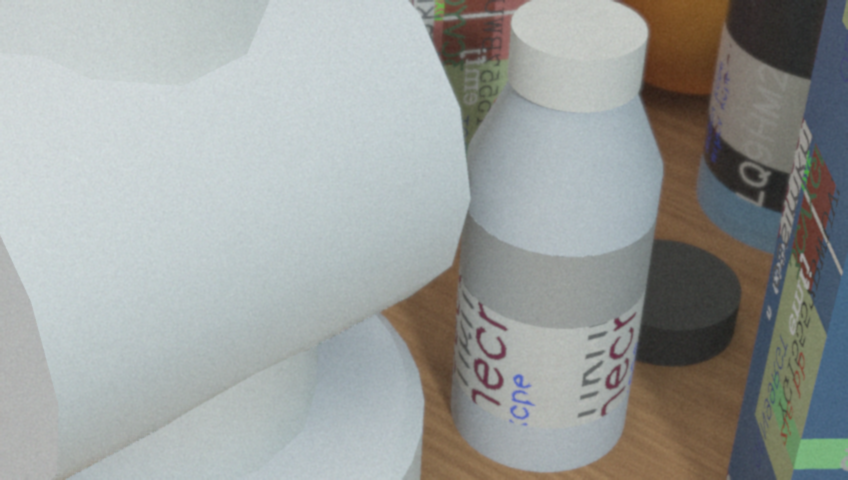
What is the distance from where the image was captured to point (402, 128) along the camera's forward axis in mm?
308

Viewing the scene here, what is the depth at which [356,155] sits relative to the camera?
0.30 meters

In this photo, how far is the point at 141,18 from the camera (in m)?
0.28

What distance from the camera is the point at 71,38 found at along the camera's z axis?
0.28 metres

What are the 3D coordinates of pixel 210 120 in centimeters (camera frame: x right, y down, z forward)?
(-3.9, -2.2, 28.5)

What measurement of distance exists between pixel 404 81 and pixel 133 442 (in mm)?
91

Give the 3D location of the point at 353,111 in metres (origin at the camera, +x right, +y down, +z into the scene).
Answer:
(-0.014, -0.025, 0.303)

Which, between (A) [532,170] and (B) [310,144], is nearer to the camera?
(B) [310,144]

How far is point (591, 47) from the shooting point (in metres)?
0.33

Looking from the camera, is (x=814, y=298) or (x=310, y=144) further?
(x=814, y=298)

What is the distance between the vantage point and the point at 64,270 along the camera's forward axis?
0.27 m

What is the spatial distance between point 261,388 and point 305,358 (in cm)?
1.7

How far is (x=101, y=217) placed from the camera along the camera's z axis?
271 mm

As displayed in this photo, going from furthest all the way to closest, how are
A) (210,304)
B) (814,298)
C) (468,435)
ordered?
1. (468,435)
2. (814,298)
3. (210,304)

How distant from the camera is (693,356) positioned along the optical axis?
42.3 cm

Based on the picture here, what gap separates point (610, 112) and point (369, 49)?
62mm

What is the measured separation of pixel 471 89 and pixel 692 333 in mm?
102

